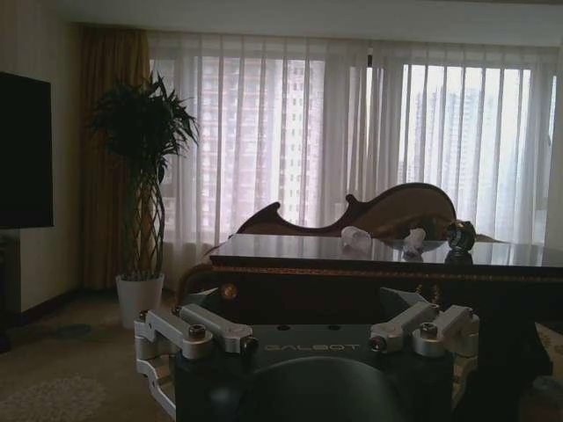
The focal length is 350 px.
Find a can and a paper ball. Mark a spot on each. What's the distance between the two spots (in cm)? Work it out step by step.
Can: at (460, 235), depth ≈ 111.7 cm
Paper ball: at (413, 238), depth ≈ 114.0 cm
Offset in the image plane ≈ 14.4 cm
Depth offset = 114.0 - 111.7 = 2.3 cm
Distance = √(offset in the image plane² + depth offset²) = √(14.4² + 2.3²) = 14.6 cm
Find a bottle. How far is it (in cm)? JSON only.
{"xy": [355, 236], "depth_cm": 106.5}
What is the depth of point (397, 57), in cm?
311.0
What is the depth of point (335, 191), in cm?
317.2
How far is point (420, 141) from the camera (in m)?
3.169
